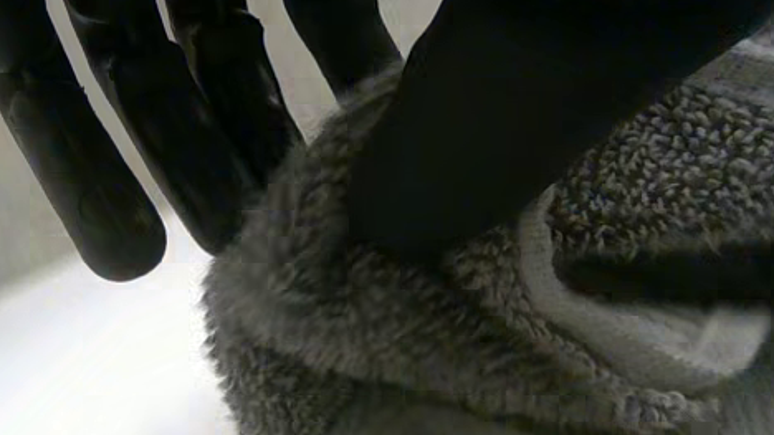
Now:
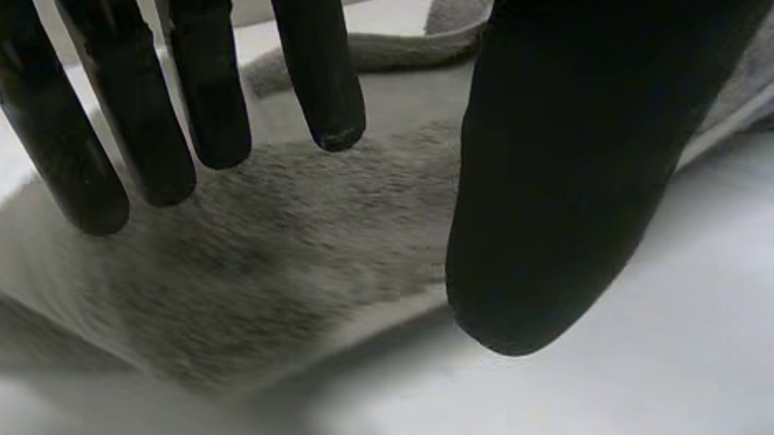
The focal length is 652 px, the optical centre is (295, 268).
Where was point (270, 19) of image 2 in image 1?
hidden
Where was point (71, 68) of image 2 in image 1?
hidden
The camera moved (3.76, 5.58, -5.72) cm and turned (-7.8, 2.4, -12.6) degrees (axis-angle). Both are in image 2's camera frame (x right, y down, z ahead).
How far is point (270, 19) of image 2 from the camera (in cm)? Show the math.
In image 1: hidden, so can't triangulate
Estimated depth ≈ 72.9 cm
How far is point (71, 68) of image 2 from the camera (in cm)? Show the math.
In image 1: hidden, so can't triangulate
Estimated depth ≈ 66.3 cm
